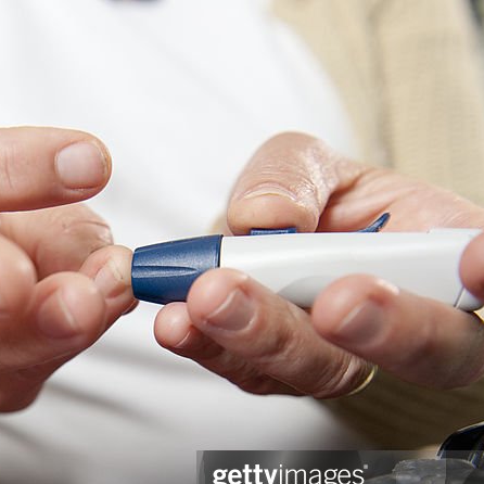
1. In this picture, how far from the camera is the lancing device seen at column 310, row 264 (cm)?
36.3 cm
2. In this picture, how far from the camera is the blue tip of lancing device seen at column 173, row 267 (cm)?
37.7 cm
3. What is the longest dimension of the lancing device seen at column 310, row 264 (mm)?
95 mm
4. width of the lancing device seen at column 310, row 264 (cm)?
2.1 cm
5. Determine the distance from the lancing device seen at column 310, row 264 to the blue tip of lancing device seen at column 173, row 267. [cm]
4.1 cm
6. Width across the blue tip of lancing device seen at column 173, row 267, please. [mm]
18 mm
